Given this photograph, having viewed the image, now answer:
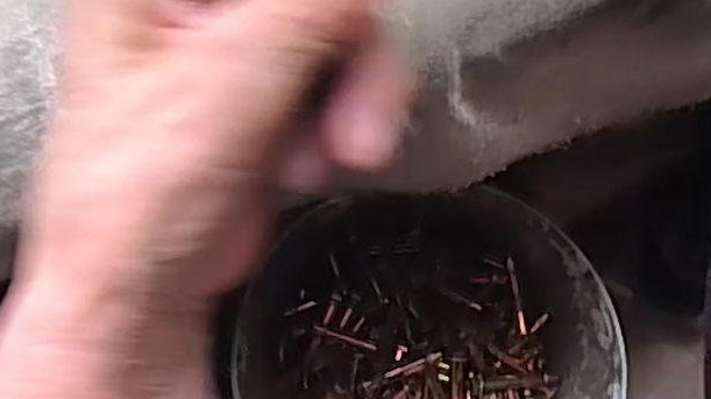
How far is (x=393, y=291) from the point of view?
563 mm

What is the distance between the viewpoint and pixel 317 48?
0.434 ft

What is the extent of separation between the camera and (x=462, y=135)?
0.848 ft

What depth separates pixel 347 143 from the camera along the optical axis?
0.498 ft

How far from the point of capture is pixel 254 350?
518 mm

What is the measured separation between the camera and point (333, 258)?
579mm
